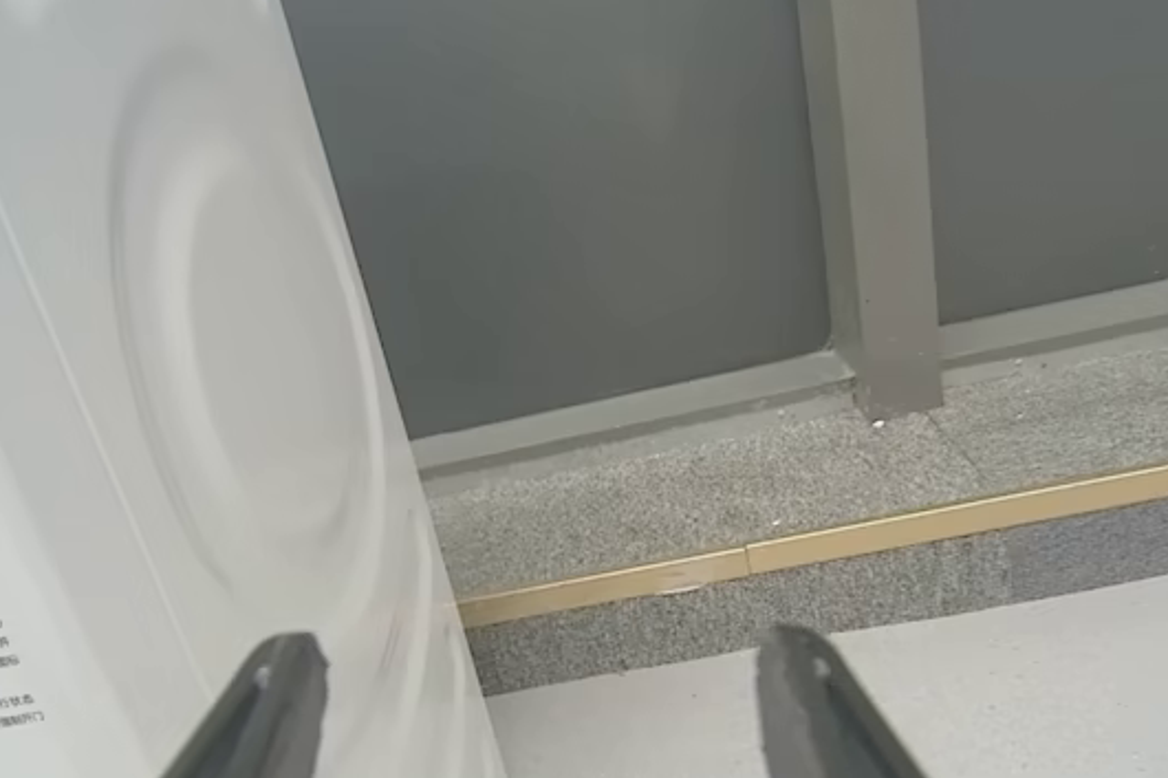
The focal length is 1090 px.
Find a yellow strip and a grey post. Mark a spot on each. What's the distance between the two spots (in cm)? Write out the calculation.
Yellow strip: pixel (926, 523), depth ≈ 98.7 cm
Grey post: pixel (876, 16), depth ≈ 99.3 cm
Difference across the image ≈ 46.8 cm
Depth difference = 99.3 − 98.7 = 0.6 cm
Total distance = √(difference across the image² + depth difference²) = √(46.8² + 0.6²) = 46.8 cm
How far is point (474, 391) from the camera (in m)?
1.21
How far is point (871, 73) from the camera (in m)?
1.01
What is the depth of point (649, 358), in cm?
119.4
